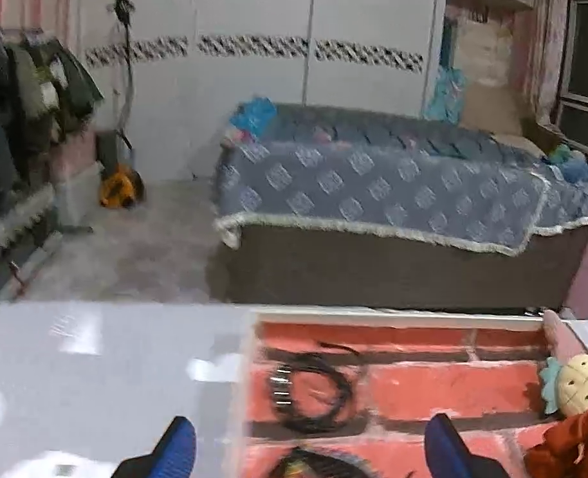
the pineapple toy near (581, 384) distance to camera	251 mm
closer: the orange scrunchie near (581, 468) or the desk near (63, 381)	the orange scrunchie
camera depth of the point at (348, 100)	3221 mm
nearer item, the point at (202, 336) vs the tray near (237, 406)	the tray near (237, 406)
